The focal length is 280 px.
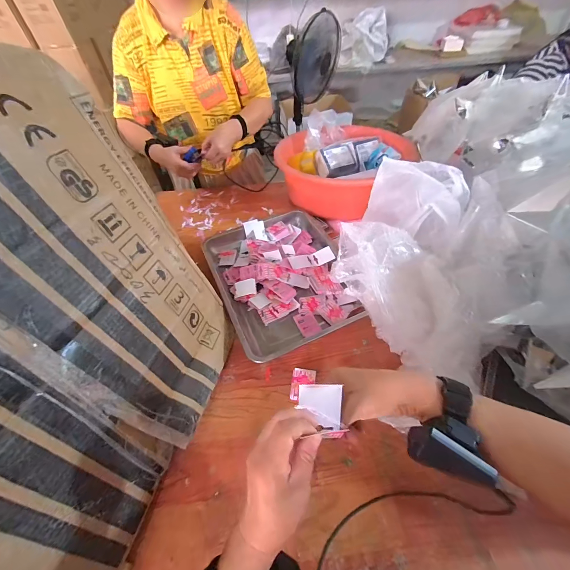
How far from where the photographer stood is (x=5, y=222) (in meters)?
0.331

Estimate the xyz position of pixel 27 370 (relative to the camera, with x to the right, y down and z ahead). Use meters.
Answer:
(-0.302, 0.100, 0.330)

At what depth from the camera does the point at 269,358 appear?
1.947 feet

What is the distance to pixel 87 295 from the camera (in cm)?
40.0

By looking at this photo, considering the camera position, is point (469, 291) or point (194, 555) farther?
point (469, 291)

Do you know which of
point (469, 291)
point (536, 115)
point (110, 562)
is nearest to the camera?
point (110, 562)

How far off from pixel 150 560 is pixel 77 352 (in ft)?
1.112

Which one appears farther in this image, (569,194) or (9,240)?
(569,194)

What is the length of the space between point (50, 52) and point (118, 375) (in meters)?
2.239

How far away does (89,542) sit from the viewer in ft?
1.238

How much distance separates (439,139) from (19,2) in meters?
2.462

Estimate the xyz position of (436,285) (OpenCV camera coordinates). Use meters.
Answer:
(0.298, 0.000, 0.552)

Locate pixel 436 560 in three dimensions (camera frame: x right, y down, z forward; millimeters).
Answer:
(230, 417, 426)

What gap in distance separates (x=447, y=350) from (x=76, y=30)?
274.1cm

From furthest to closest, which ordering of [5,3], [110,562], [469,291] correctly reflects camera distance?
[5,3] > [469,291] > [110,562]

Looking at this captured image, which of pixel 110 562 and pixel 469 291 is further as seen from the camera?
pixel 469 291

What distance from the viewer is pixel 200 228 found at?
943 millimetres

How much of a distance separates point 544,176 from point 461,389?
1.784 ft

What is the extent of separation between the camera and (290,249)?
80.3cm

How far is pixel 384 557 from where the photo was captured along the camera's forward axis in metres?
0.429

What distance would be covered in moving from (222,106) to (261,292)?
67.5cm

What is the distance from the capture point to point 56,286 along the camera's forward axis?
366 millimetres

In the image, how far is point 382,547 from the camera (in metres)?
0.436
